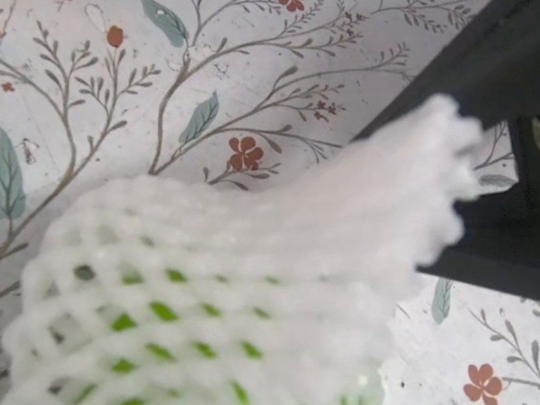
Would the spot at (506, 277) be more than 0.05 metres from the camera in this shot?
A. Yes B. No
A
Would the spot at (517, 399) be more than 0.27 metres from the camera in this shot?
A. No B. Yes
A
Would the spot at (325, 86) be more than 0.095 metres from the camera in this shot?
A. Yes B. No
A
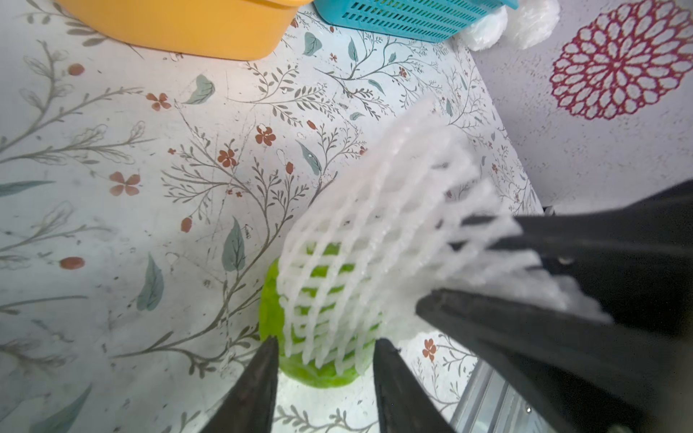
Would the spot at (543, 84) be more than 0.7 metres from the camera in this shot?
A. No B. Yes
A
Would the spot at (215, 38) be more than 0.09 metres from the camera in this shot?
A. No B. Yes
B
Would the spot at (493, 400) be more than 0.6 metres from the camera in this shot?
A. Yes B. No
B
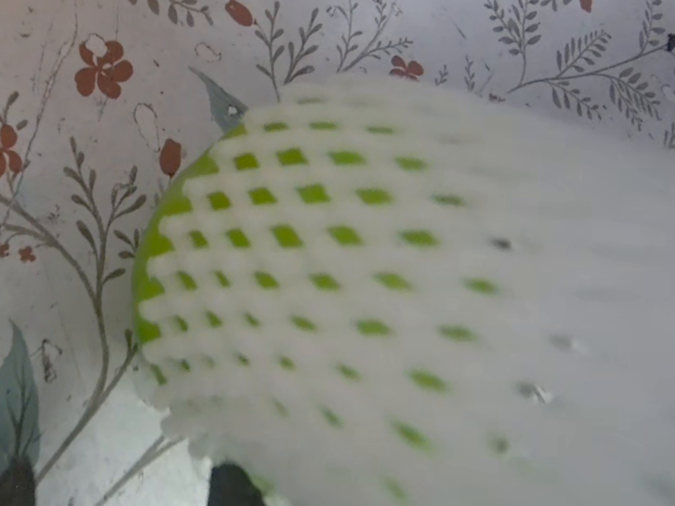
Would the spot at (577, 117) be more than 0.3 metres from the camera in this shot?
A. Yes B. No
B
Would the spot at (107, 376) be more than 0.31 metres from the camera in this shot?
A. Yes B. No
B
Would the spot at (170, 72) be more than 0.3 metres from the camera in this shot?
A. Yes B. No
B
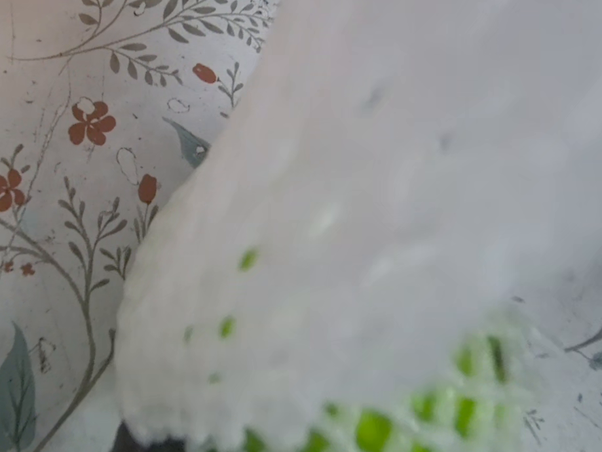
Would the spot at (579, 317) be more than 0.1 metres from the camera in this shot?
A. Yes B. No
A
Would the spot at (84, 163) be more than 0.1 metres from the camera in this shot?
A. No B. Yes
B
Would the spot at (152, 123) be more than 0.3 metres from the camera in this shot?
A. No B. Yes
A
